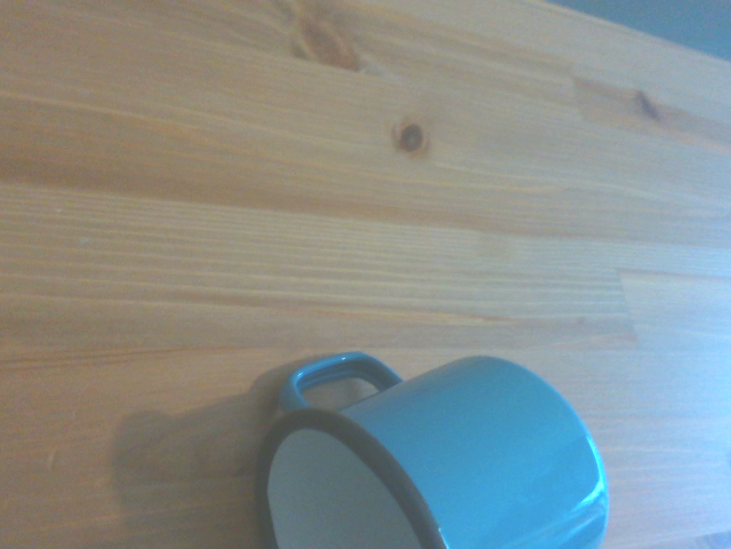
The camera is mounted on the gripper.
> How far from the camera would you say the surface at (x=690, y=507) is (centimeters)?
33.8
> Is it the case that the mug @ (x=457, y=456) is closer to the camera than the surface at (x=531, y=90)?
yes
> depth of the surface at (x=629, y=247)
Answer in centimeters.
39.0
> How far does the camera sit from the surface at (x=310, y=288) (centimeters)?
28.2
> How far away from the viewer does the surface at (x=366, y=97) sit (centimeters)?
33.7
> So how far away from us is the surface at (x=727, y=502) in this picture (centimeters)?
35.2
